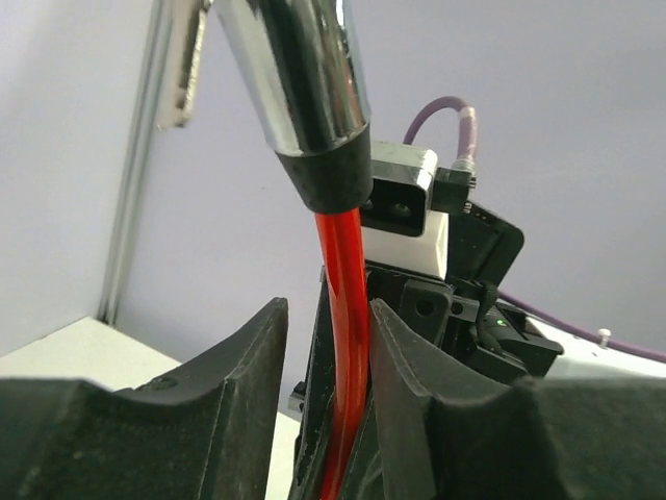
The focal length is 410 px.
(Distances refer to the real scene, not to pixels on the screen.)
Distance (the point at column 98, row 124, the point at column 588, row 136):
74 cm
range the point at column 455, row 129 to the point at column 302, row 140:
57 cm
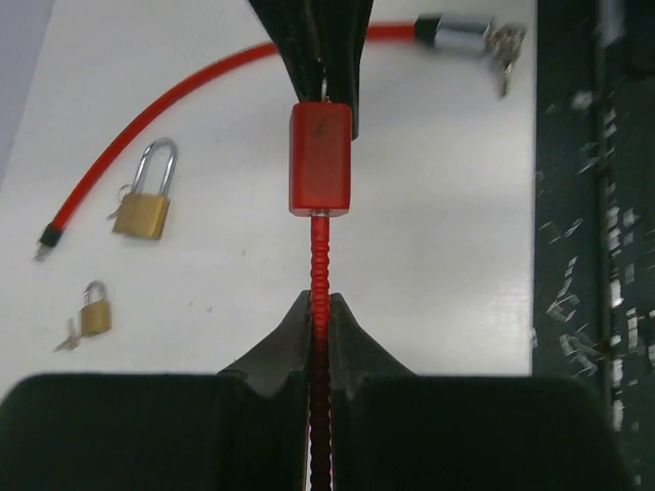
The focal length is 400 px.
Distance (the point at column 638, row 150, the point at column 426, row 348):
18 cm
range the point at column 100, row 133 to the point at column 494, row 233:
49 cm
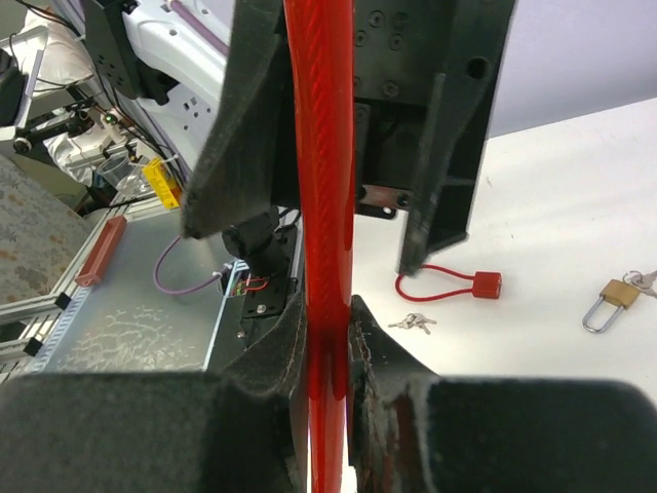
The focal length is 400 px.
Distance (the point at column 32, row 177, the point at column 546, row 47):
261 cm
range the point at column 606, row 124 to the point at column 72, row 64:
94 cm
